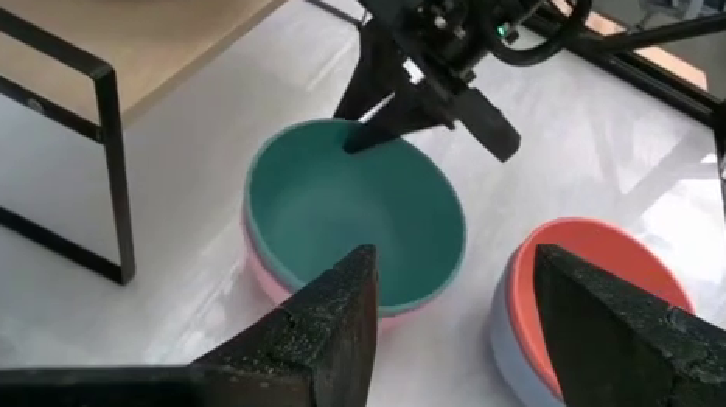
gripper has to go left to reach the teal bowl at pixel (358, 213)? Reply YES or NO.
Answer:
YES.
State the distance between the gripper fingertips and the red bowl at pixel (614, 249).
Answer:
319 mm in a straight line.
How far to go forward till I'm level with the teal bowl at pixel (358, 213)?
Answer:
It's 243 mm.
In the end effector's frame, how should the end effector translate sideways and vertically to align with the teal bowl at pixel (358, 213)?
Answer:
You'd move 50 mm left and 94 mm down.
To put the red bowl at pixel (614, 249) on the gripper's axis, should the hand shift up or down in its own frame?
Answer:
It's down in the gripper's frame.
